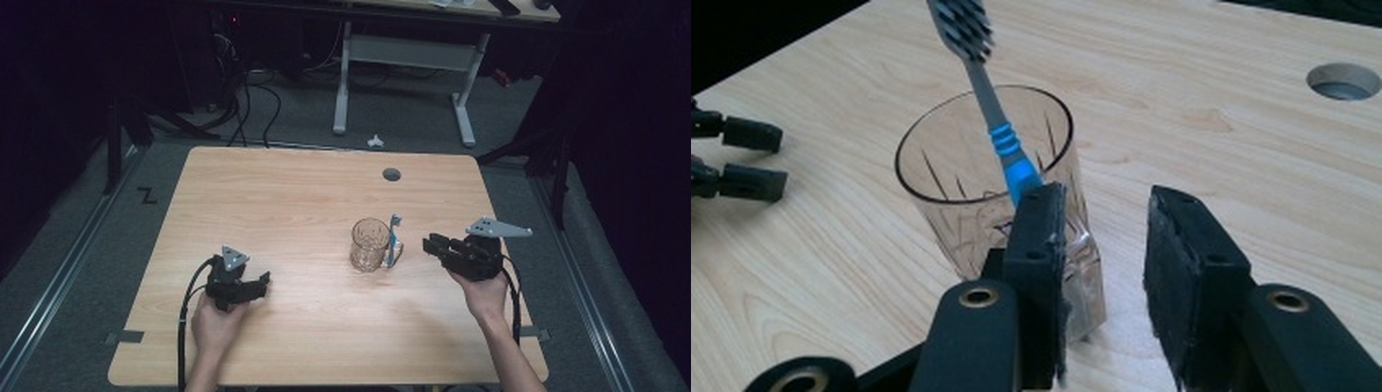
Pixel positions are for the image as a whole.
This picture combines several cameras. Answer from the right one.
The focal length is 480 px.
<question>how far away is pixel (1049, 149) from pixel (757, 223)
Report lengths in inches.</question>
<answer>about 9.6 inches</answer>
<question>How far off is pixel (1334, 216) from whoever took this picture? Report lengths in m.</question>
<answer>about 0.258 meters</answer>
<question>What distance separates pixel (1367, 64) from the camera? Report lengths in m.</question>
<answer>about 0.345 meters</answer>
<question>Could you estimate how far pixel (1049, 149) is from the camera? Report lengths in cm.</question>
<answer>about 23.8 centimeters</answer>
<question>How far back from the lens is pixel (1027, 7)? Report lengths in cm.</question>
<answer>about 52.3 centimeters</answer>
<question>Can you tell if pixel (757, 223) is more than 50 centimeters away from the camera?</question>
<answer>no</answer>
